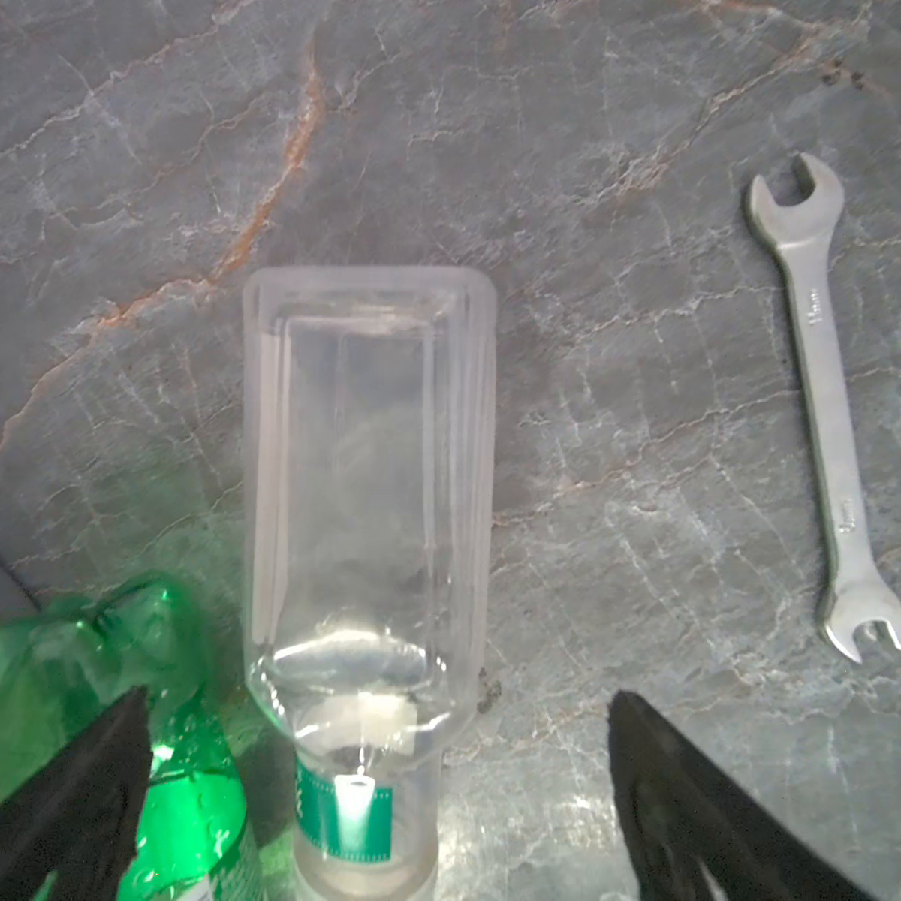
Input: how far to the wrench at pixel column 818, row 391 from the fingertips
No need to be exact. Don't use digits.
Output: One hundred fifty-three millimetres.
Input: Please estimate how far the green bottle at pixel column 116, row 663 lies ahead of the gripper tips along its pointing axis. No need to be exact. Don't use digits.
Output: Thirty-two millimetres.
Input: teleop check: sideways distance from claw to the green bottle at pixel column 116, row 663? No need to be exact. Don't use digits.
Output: Sixty-seven millimetres left.
